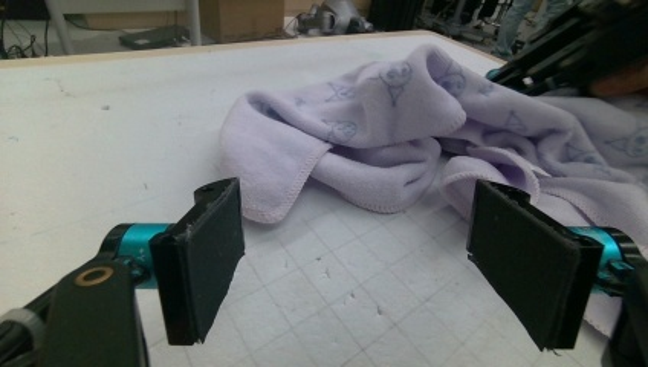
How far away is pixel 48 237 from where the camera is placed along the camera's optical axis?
156 millimetres

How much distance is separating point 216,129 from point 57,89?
13.3cm

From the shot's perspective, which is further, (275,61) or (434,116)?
(275,61)

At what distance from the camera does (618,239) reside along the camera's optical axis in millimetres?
71

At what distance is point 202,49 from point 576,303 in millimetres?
395

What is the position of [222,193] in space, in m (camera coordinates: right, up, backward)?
(-0.027, -0.003, -0.089)

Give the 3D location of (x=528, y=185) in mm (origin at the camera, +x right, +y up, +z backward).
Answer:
(117, -1, -189)

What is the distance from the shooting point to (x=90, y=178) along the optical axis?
18.9cm

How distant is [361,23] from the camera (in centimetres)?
238.5

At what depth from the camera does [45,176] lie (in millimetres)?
185

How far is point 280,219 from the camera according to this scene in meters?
0.178

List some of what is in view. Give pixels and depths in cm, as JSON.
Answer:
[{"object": "towel", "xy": [367, 130], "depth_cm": 21.2}]

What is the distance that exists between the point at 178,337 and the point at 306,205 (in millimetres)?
134

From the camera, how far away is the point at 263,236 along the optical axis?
0.177 m

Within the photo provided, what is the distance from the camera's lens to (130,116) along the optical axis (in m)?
0.243

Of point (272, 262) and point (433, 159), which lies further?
point (433, 159)

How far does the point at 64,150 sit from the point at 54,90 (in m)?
0.087
